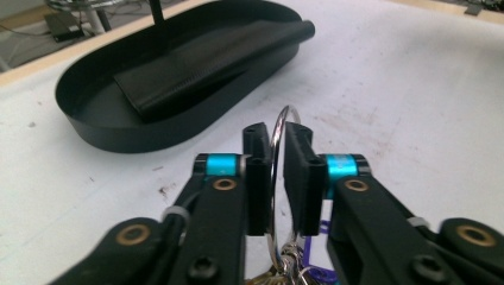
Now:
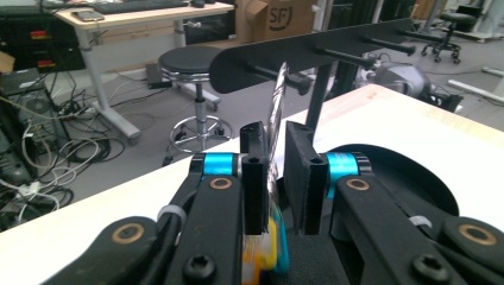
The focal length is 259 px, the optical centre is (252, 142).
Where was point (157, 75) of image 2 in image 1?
[62, 25]
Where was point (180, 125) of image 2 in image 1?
hidden
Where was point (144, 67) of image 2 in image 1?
[42, 19]
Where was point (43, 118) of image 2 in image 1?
out of view
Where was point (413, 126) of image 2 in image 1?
out of view
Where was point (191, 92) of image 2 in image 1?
hidden
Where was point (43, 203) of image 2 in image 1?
out of view
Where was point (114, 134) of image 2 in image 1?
hidden
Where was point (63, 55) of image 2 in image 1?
out of view
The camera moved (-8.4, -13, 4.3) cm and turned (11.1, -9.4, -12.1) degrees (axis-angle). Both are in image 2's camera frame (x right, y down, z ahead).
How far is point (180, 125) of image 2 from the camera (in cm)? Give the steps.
Same point in image 1: hidden, so can't triangulate
Estimated depth ≈ 138.8 cm
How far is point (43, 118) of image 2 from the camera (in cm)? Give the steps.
Same point in image 1: out of view, so can't triangulate
Estimated depth ≈ 123.0 cm
